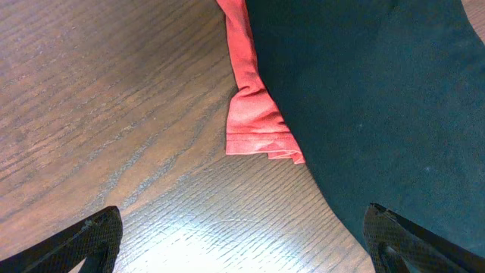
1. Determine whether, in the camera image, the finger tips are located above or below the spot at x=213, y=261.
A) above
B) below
A)
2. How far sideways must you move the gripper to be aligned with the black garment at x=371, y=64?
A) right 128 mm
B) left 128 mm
A)
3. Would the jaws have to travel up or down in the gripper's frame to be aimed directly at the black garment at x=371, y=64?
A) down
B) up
B)
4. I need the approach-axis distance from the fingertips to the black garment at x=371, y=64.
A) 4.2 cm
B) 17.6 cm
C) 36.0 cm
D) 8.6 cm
B)
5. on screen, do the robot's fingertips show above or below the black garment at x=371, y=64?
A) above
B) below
B)
